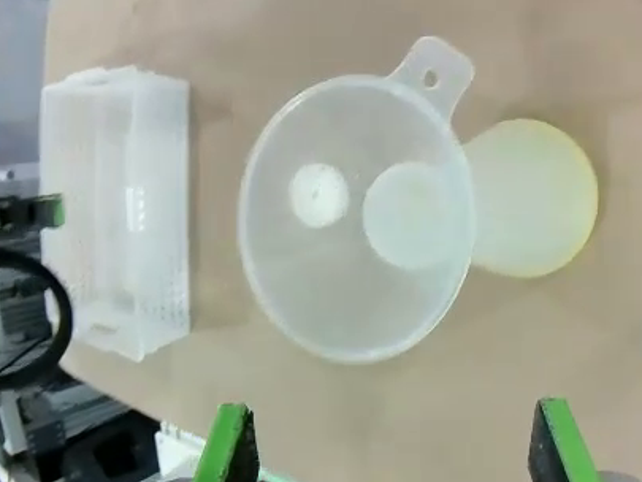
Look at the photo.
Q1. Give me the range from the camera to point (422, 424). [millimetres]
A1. 445 millimetres

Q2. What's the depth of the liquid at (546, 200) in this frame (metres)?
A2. 0.354 metres

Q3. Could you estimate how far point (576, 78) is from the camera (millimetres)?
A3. 342 millimetres

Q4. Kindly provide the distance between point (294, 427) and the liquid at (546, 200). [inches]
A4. 12.8 inches

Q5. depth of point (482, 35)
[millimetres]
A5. 378 millimetres

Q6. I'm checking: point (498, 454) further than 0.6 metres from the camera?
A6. no

